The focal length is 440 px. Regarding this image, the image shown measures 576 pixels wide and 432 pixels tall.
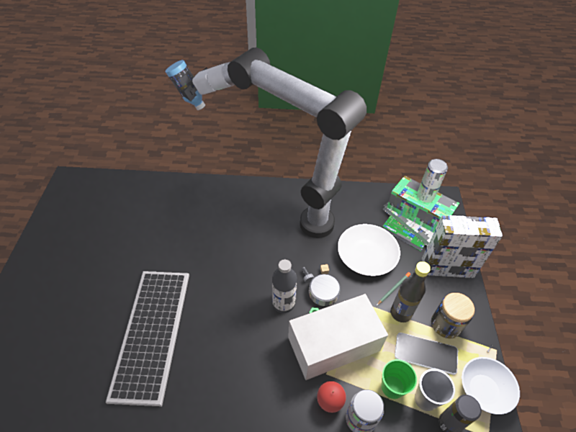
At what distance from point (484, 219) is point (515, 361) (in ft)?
3.532

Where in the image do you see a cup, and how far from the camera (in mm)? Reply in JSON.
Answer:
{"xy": [398, 379], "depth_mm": 1090}

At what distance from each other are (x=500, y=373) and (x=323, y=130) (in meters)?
0.735

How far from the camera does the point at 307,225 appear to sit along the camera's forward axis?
1.346 m

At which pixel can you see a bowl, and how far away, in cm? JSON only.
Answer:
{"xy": [491, 385], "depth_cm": 108.5}

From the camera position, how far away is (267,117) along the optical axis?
288.8 cm

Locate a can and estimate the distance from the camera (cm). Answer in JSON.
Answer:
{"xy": [432, 181], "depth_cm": 122.9}

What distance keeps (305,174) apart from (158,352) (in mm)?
1635

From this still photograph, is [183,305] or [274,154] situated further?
[274,154]

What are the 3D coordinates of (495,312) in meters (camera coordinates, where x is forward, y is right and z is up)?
(2.043, 0.962, -0.448)

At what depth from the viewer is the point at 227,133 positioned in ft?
9.127

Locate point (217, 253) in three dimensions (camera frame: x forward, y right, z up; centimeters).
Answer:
(131.5, -20.9, -11.3)

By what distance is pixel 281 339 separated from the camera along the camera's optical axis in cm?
115.2

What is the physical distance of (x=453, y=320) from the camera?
1.093 metres

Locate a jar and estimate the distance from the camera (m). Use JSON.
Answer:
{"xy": [364, 411], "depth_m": 0.940}

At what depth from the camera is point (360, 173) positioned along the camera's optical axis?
101.95 inches

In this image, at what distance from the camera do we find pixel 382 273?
1.236 metres

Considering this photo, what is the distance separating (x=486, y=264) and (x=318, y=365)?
58.86 inches

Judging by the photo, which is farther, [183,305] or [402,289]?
[183,305]

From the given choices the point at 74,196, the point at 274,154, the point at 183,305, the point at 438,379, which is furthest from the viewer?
the point at 274,154

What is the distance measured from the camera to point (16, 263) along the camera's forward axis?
50.36 inches
